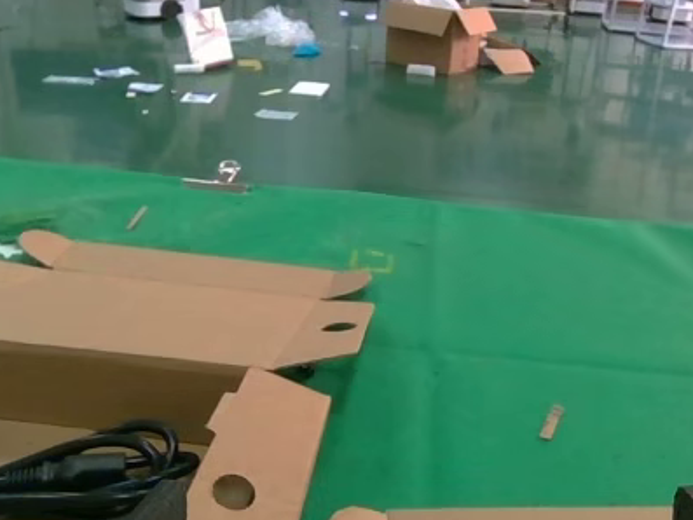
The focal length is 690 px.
estimated depth of pixel x=18, y=466: 37 centimetres
estimated depth of pixel x=144, y=376: 41 centimetres
pixel x=636, y=154 depth value: 289 centimetres
distant one of pixel x=35, y=199, pixel x=465, y=405: Pixel x=35, y=199
